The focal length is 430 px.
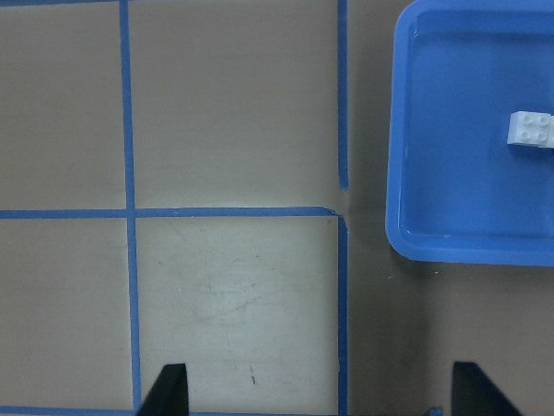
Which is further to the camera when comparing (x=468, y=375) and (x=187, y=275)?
(x=187, y=275)

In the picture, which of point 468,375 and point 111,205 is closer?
point 468,375

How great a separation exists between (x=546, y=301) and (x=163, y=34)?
51.4cm

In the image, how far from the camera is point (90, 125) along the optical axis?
0.500m

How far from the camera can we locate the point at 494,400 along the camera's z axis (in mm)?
116

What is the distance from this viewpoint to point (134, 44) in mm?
490

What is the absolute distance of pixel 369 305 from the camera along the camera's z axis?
0.483m

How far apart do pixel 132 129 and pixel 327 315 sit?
30.5 cm

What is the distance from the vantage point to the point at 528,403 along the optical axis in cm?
47.3

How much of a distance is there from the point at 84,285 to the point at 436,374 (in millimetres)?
417

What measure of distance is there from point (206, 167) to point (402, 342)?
0.295 meters

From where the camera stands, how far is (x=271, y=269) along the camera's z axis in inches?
19.32

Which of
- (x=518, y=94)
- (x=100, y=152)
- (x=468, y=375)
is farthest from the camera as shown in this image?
(x=100, y=152)

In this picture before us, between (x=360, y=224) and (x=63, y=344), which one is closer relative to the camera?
(x=360, y=224)

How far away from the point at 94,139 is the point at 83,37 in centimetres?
11.4

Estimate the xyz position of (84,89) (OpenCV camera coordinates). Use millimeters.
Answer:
(-218, -135, 498)

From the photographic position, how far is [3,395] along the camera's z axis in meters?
0.530

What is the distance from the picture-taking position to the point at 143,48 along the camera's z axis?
1.605ft

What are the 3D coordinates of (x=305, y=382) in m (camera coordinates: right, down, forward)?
(0.033, 0.201, 0.494)

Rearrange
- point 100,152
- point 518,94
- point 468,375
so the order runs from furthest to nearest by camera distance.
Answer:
point 100,152
point 518,94
point 468,375

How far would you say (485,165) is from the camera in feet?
1.515

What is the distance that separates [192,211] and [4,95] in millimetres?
257

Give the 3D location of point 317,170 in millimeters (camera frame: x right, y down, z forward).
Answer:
(45, -41, 480)
